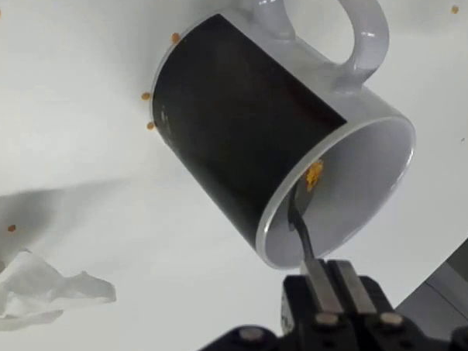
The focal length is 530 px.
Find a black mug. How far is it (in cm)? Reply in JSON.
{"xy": [273, 123], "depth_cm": 21.2}
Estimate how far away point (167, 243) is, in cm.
36.3
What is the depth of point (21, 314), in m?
0.279
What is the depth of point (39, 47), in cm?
21.6
